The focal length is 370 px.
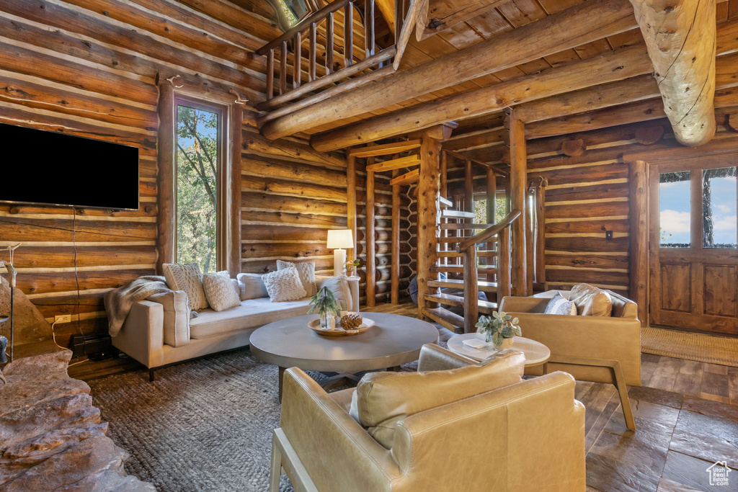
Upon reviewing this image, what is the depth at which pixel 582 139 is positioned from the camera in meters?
5.46

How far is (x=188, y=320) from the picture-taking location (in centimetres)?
327

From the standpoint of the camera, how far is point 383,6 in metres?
5.13

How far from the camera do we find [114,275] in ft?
12.8

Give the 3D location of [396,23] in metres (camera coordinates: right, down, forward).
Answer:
(0.25, -2.04, 3.39)

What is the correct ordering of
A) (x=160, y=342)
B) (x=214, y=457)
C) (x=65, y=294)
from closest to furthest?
(x=214, y=457)
(x=160, y=342)
(x=65, y=294)

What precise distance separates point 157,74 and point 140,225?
5.64 feet

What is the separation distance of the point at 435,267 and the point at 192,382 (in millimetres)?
3269

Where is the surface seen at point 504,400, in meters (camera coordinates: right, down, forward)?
(0.39, 0.45, 1.08)

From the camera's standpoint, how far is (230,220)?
475 centimetres

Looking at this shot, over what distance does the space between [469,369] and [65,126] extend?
437 centimetres

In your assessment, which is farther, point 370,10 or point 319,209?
point 319,209

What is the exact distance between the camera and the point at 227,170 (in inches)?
189

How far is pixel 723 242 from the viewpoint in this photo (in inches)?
183

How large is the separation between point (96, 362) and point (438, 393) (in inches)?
150

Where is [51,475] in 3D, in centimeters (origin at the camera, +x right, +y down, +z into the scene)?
(-115, 83, 133)

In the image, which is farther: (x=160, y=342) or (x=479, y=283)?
(x=479, y=283)

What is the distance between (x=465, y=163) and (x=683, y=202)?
2.93 meters

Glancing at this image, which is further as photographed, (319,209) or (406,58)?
(319,209)

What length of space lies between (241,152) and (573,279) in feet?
17.2

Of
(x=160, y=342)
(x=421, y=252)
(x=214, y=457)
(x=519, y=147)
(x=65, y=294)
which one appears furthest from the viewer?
(x=421, y=252)

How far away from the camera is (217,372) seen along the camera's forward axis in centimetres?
327

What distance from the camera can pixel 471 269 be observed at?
159 inches
